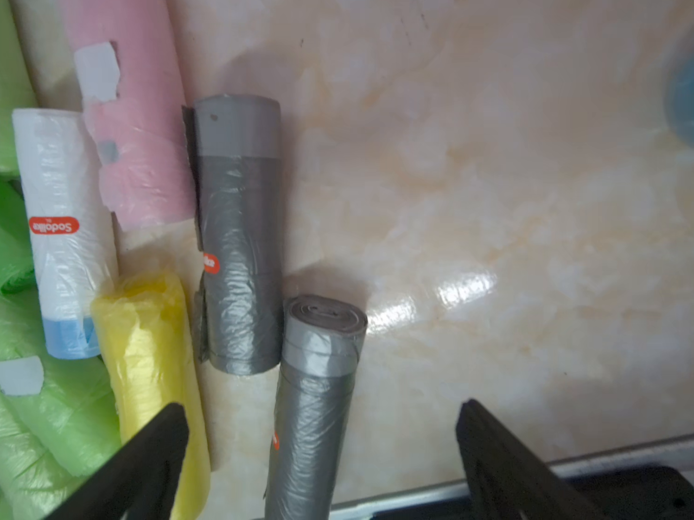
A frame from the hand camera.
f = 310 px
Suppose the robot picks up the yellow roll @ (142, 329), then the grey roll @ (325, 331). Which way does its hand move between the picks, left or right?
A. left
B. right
B. right
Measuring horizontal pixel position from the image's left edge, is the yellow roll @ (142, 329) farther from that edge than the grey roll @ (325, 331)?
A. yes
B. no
B. no
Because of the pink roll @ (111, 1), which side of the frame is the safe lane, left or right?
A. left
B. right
B. right
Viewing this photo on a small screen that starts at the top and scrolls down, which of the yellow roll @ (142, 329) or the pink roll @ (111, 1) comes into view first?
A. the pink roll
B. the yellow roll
A. the pink roll
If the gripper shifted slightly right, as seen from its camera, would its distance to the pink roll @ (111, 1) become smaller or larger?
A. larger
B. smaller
A. larger
